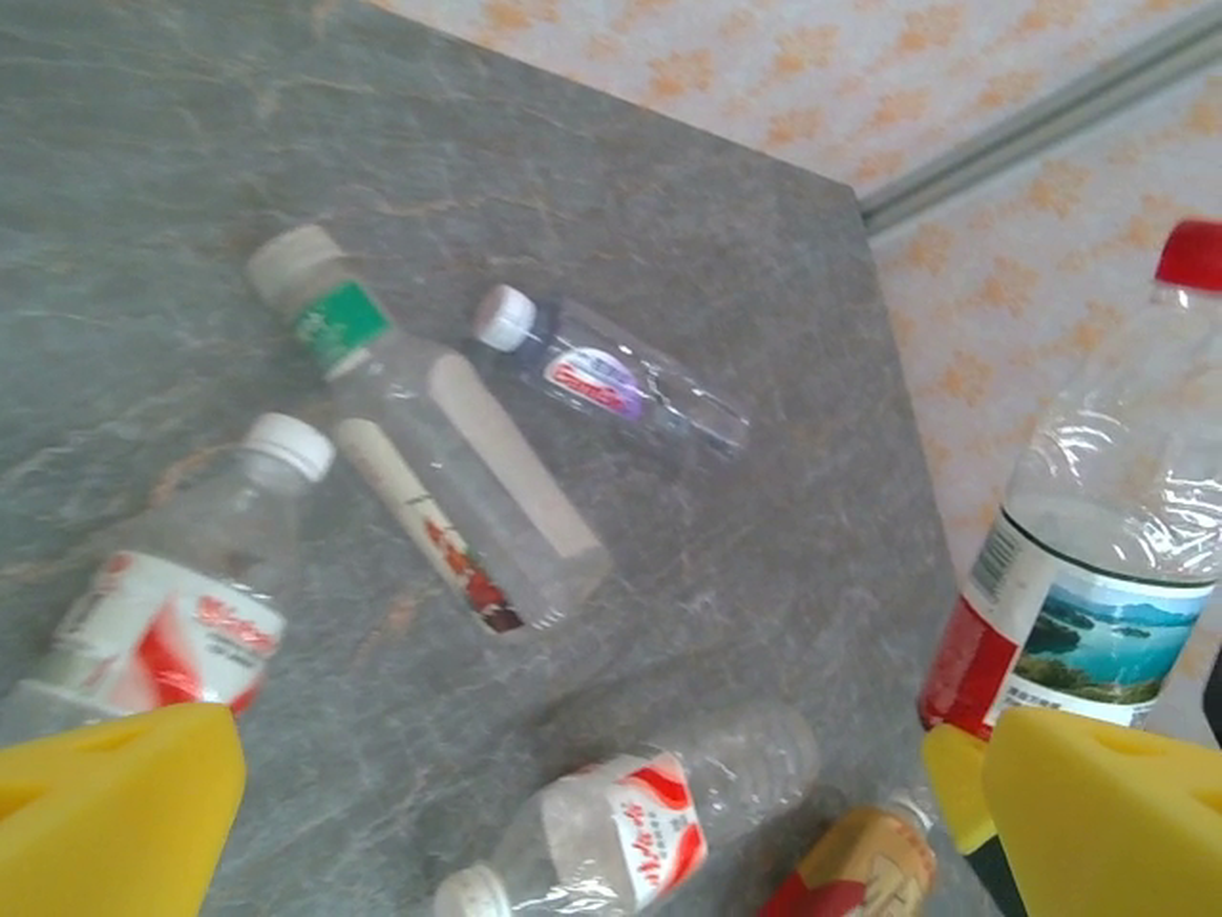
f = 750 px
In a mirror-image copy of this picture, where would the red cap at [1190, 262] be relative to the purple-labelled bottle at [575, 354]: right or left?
Left
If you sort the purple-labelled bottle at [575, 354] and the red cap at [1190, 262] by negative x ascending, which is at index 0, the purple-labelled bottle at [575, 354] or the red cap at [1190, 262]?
The red cap
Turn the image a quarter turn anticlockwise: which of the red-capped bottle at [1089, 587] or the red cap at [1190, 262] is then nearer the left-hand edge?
The red cap
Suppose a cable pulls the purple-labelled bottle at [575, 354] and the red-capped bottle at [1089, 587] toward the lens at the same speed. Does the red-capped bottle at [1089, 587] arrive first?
Yes
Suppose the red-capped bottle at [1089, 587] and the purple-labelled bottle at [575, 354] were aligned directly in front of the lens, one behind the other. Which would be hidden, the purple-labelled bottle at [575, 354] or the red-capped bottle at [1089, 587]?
The purple-labelled bottle
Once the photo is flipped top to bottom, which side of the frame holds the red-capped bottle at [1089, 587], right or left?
Right
